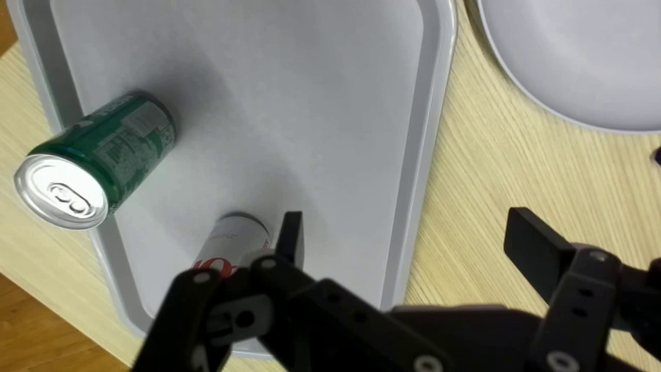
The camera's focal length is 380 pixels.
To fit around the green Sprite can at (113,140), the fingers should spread 56 mm.
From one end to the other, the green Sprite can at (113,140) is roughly 110 mm.
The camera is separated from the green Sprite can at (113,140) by 237 mm.
